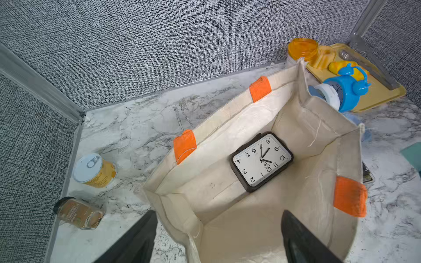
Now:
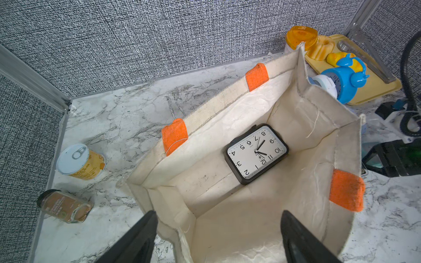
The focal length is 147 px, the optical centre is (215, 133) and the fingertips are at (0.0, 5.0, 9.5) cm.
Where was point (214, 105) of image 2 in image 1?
[221, 116]
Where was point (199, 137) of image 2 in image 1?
[206, 147]
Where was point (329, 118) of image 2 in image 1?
[331, 126]
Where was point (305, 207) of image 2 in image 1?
[311, 214]
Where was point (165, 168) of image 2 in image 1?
[175, 176]
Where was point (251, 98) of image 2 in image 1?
[255, 108]
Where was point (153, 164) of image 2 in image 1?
[165, 172]
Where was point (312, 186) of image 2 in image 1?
[317, 193]
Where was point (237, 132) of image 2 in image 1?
[242, 141]
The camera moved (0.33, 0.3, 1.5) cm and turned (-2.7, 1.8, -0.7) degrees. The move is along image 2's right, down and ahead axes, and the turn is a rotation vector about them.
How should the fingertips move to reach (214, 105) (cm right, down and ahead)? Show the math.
Same point in image 1: (221, 116)
Lens distortion: small
Without the rotation = (221, 116) rotated by (2.7, -1.8, 0.7) degrees = (217, 109)
Disparity in y = 109 - 105 = 4 px, too small to triangulate
Depth by eye ≈ 22.5 cm
Right of the camera ≈ -0.1 cm
Down from the camera ≈ -4.1 cm
Offset = (right, down, depth) - fingertips = (-0.1, -4.1, 22.5) - (0.0, 5.0, 9.5) = (-0.1, -9.1, 13.0) cm
Would closing now pinch that exact spot? no
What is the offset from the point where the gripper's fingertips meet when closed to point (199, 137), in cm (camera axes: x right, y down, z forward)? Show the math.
Same point in image 1: (206, 147)
Lens distortion: small
Without the rotation = (206, 147) rotated by (2.7, -1.8, 0.7) degrees = (201, 140)
Disparity in y = 140 - 137 = 3 px, too small to triangulate
Depth by eye ≈ 22.4 cm
Right of the camera = (x - centre x) * depth / focal length = (199 - 215) * 22.4 / 147 = -2.4 cm
Down from the camera = (y - centre y) * depth / focal length = (137 - 133) * 22.4 / 147 = 0.6 cm
Offset = (right, down, depth) - fingertips = (-2.4, 0.6, 22.4) - (0.0, 5.0, 9.5) = (-2.4, -4.4, 12.9) cm
Would closing now pinch that exact spot? no
